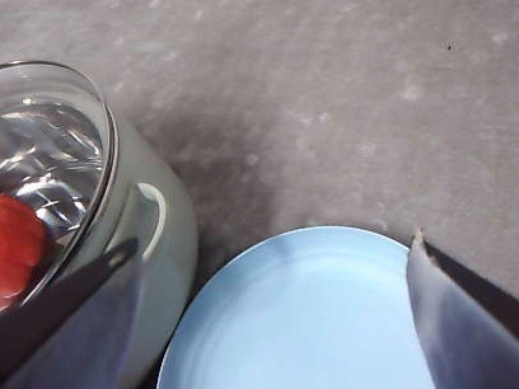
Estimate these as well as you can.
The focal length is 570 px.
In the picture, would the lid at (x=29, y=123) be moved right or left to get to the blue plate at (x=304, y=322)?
Right.
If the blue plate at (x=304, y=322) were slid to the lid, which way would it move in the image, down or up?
Up.
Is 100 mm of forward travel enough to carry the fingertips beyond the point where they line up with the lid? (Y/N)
N.
